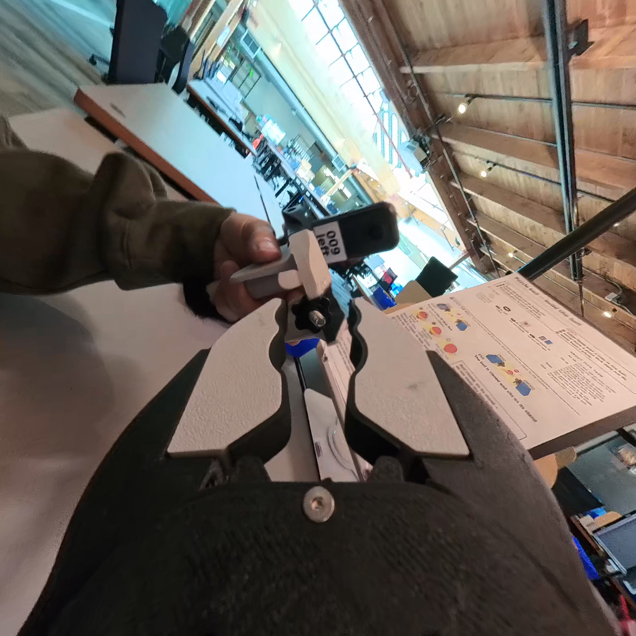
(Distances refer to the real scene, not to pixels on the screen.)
Operator: Report the point-to-point distance between the point at <5, 582> and the point at <594, 379>. Tell me briefly.
Robot: Roughly 62.9 centimetres in a straight line.
Operator: Report the point-to-point distance between the point at <402, 377> and the point at <614, 491>. Tell me briefly.
Robot: Roughly 631.4 centimetres in a straight line.
Operator: Report the point-to-point distance between the point at <197, 137> and the point at <439, 42>. Tell me briefly.
Robot: Roughly 455.8 centimetres in a straight line.
Operator: Is the point at <614, 491> nearer the camera than the point at <253, 500> is? (yes/no)
Robot: No.
Operator: I'm trying to tell which is farther from the camera, the point at <197, 137> or the point at <5, 582>. Answer in a sentence.
Robot: The more distant is the point at <197, 137>.
Operator: The point at <439, 42> and the point at <594, 379>: which of them is farther from the lens? Answer in a sentence.
Robot: The point at <439, 42> is further away.
Operator: Where along the depth axis is the point at <402, 377>, counting from the camera? Tell me briefly.
Robot: Around 8.3 centimetres.
